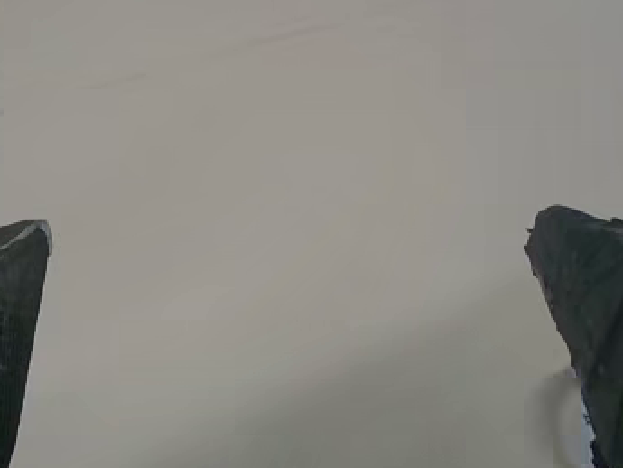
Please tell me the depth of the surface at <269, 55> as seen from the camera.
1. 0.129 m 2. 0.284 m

2

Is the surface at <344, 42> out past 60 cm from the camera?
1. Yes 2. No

2

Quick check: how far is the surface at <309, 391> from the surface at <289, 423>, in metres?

0.011 m

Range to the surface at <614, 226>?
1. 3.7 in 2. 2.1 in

1

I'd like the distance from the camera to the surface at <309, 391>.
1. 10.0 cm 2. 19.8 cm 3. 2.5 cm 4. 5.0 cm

2

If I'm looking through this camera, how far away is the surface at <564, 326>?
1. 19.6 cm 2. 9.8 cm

2

